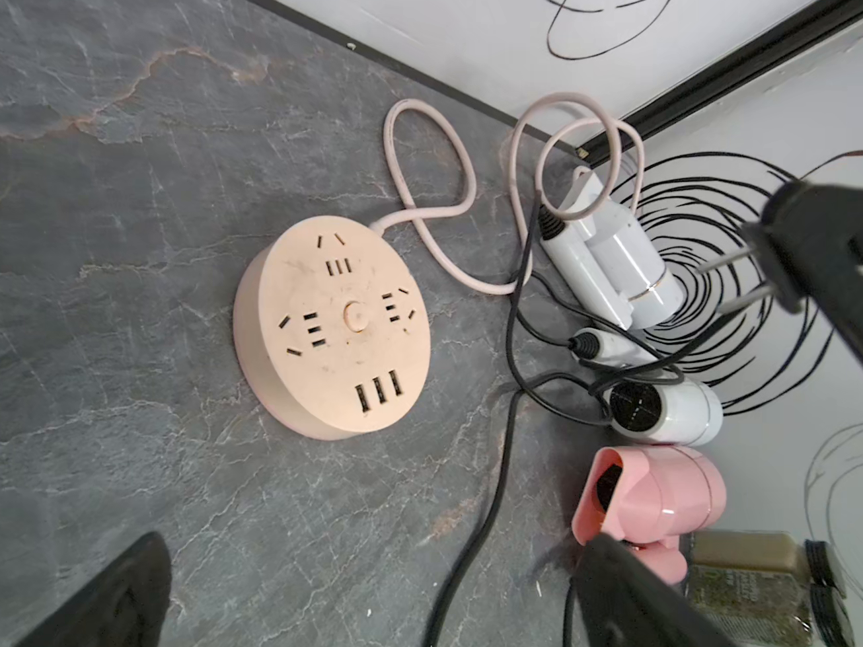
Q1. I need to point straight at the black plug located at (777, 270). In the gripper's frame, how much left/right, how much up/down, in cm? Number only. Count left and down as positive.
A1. [-11.7, -3.6]

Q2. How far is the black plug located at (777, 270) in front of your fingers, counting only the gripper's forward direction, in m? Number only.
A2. 0.056

